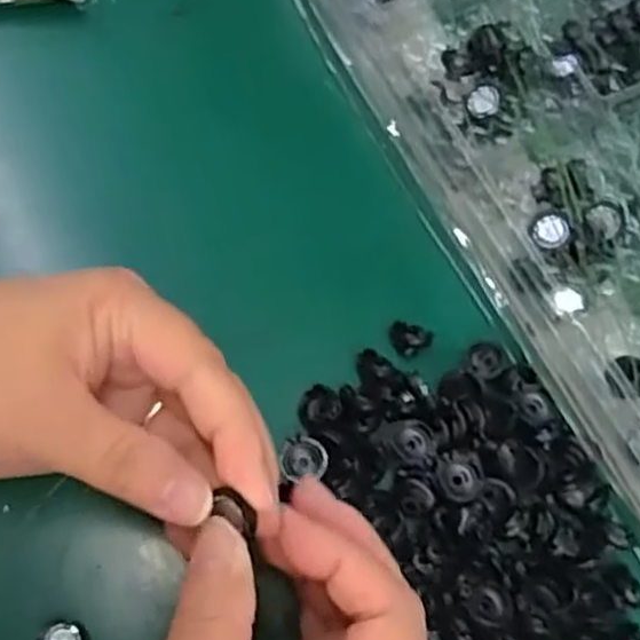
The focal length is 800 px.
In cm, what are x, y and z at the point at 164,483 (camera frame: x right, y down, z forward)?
(-4.1, 4.3, 20.4)

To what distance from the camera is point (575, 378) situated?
1.043ft

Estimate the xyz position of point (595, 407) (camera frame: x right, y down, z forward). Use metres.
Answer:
(0.102, 0.034, 0.316)

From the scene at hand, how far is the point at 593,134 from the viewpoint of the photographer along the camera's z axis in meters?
0.34

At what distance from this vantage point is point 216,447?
0.21m

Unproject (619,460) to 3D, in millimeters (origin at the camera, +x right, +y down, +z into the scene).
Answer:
(109, 53, 311)

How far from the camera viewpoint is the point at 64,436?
0.652 ft

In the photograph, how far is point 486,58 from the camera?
0.33m

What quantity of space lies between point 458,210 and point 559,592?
150 millimetres

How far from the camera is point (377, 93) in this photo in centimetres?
34.8

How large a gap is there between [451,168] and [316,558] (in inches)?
7.26

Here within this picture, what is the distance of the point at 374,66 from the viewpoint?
34.6cm

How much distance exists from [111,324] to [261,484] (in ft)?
0.20

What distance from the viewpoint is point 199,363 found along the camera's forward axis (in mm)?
214

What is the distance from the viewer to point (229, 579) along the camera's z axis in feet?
0.65
